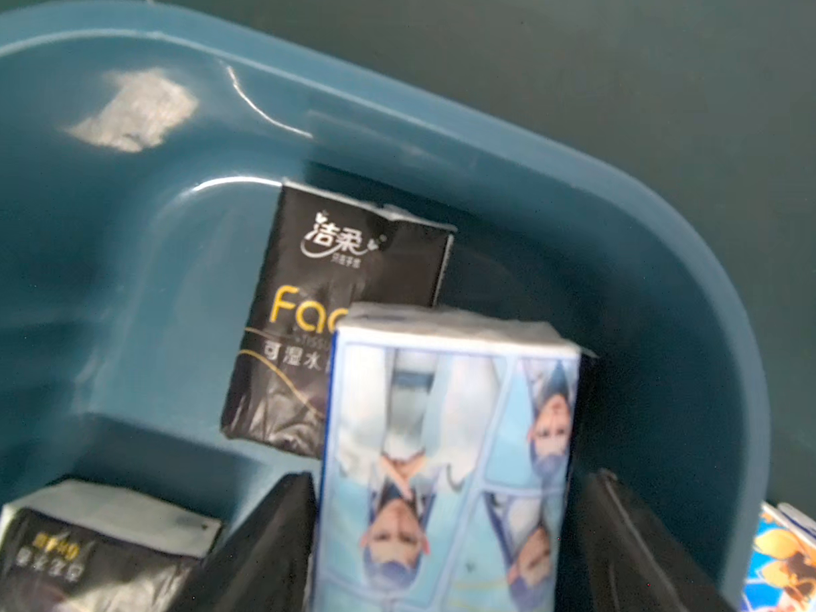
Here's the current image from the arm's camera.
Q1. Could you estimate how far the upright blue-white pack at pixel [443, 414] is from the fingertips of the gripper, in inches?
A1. My estimate: 1.2 inches.

